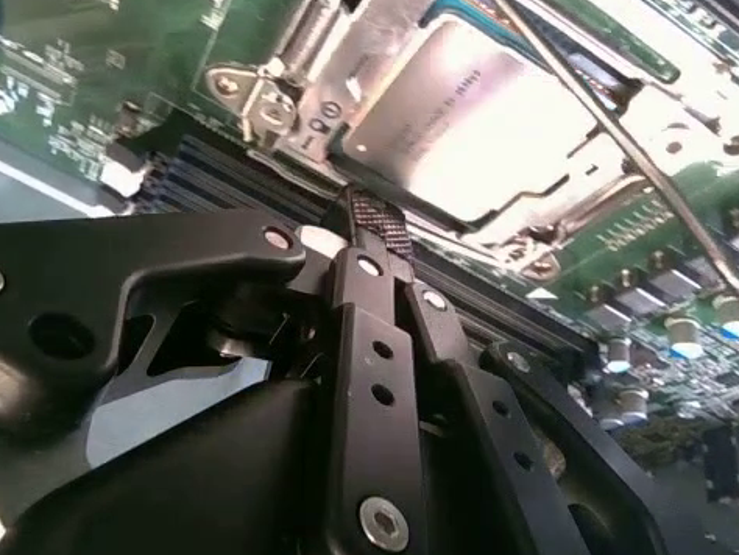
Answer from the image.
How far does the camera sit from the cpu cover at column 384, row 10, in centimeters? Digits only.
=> 11.0
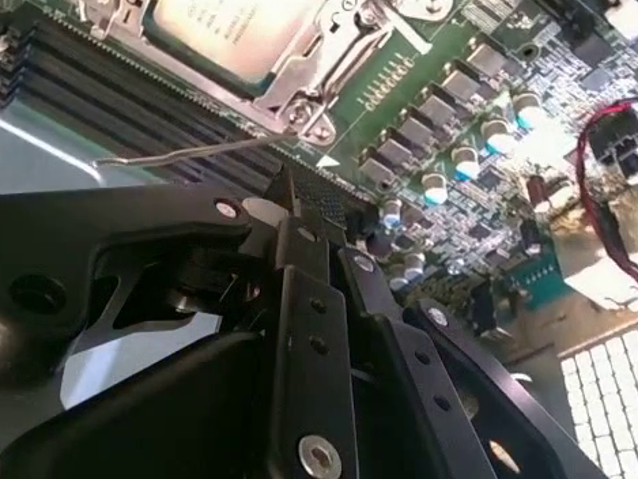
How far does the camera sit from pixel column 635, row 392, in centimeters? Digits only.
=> 17.8
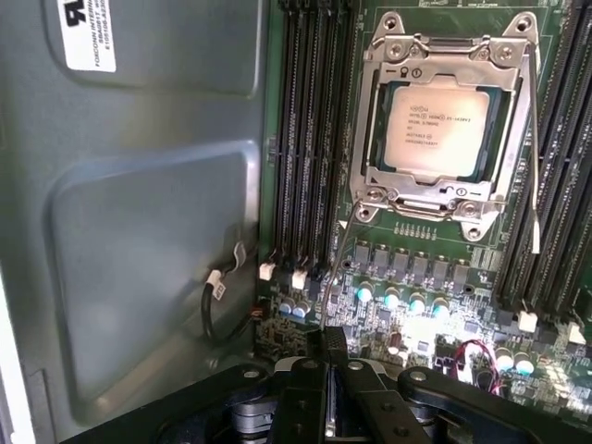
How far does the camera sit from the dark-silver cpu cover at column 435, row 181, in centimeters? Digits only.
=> 17.7
